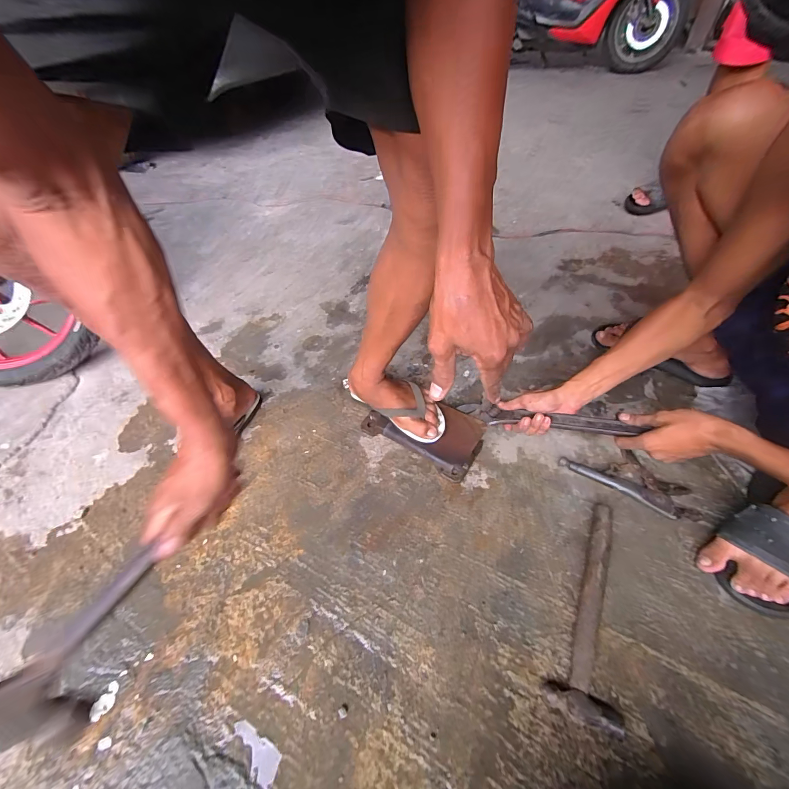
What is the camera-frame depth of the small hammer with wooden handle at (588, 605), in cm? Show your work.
Opposite edges: (598, 501), (613, 735)
Actual span across the view ≈ 33.7 cm
Span in the image = sqrt((613 - 598)^2 + (735 - 501)^2) = 234 px
Focal length ≈ 340 px
Depth = focal length * actual span / span in the image = 340 * 33.7 / 234 = 49.0 cm
